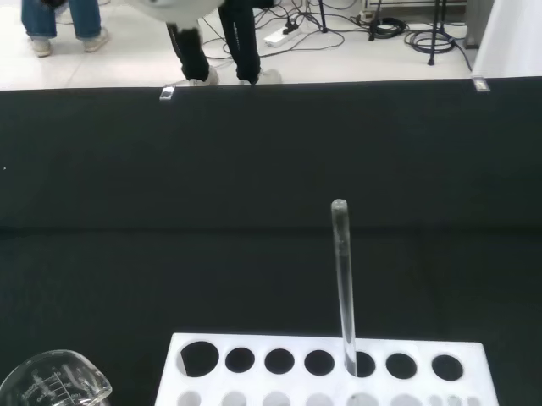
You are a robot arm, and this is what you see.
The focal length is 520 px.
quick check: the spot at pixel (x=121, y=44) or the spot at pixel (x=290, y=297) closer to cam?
spot at pixel (x=290, y=297)
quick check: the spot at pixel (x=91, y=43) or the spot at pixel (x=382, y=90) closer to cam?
spot at pixel (x=382, y=90)
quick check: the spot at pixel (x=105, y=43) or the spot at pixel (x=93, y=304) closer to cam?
spot at pixel (x=93, y=304)
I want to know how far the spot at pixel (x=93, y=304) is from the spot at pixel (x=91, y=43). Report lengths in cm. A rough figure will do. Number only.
242
